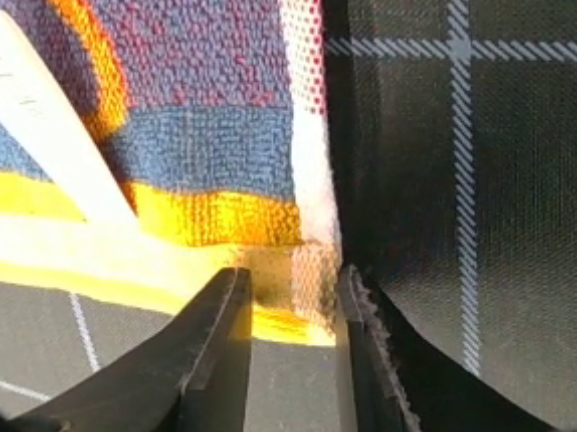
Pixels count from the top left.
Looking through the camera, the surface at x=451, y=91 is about 0.125 m away.
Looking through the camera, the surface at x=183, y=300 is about 0.170 m away.
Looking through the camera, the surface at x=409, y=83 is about 0.128 m away.
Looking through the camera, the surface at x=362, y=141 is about 0.138 m away.
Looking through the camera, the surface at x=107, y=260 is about 0.176 m away.
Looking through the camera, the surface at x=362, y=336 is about 0.109 m away.
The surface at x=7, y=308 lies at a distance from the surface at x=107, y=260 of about 0.062 m.
